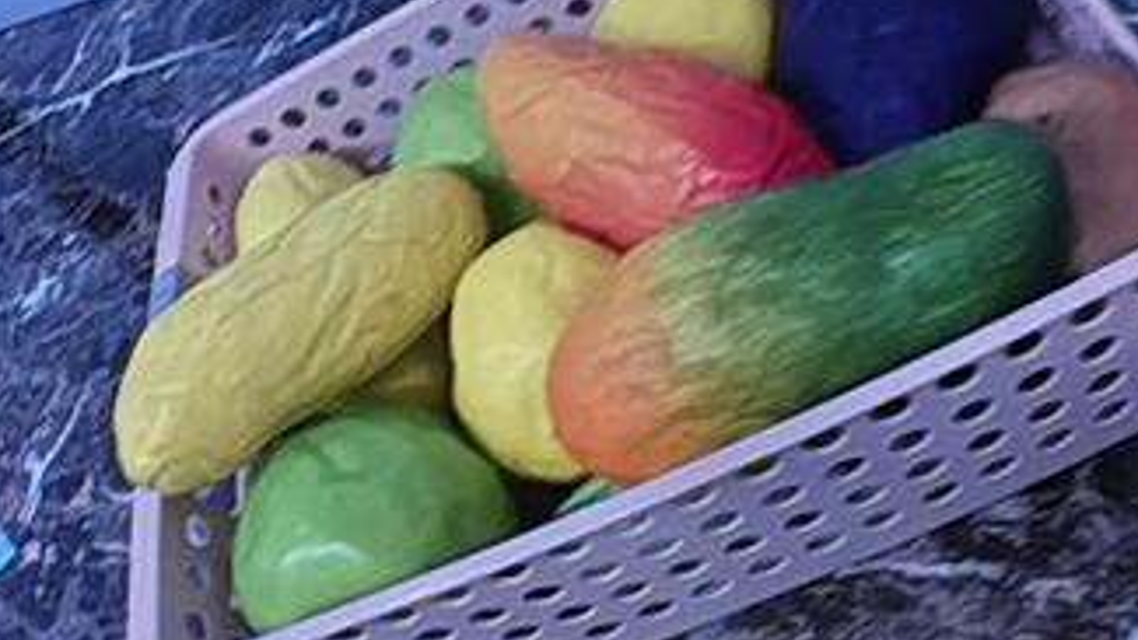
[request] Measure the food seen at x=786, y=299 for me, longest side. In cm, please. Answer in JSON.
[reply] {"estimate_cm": 11.5}
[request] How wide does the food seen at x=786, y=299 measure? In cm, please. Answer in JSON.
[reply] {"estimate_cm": 4.2}
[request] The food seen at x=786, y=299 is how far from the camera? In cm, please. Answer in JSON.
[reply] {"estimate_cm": 23.0}
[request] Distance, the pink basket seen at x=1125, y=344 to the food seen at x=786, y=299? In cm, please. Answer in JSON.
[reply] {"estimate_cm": 7.7}
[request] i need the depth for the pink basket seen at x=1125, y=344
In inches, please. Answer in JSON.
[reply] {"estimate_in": 9.6}
